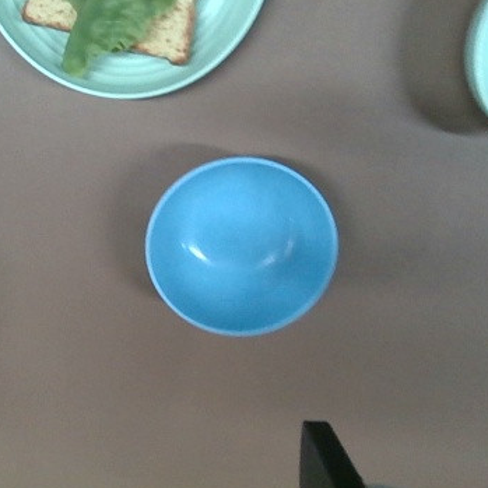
lateral move to align with the blue bowl seen at 242,231:
right by 6.3 centimetres
the blue bowl seen at 242,231 vertical misalignment, end effector frame:
up by 4.9 centimetres
the blue bowl seen at 242,231 distance to camera:
43.4 centimetres
